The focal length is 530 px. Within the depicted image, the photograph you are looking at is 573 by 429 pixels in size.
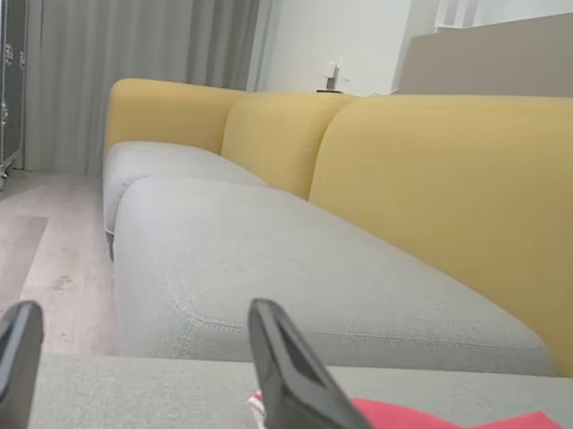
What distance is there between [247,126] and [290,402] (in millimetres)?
2457

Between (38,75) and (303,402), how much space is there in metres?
3.749

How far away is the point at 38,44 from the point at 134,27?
2.102ft

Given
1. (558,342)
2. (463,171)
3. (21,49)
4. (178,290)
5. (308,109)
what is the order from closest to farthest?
1. (178,290)
2. (558,342)
3. (463,171)
4. (308,109)
5. (21,49)

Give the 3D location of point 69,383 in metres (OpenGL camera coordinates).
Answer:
(-0.155, -0.123, -0.353)

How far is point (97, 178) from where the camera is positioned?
3448mm

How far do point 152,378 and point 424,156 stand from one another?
98.8 centimetres

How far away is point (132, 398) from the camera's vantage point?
1.157ft

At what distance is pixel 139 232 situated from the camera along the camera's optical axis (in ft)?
3.521

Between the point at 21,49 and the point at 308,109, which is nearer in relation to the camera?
the point at 308,109

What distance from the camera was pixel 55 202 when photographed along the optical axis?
2.536 m

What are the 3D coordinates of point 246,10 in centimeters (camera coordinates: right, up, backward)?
(-28.0, 136.1, -373.0)

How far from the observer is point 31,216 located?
219.7 centimetres

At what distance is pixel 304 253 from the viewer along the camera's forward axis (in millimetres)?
894

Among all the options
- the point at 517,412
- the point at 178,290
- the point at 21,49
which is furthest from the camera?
the point at 21,49

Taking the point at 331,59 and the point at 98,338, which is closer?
the point at 98,338

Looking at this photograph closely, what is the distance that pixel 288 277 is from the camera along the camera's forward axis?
77.9 centimetres

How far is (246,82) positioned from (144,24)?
0.799 metres

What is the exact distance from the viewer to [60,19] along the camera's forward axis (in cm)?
331.1

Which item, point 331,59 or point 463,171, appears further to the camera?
point 331,59

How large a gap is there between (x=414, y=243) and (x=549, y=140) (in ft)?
1.120

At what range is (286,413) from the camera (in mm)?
81

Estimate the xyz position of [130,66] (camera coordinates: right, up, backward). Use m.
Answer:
(-1.034, 1.006, -3.521)
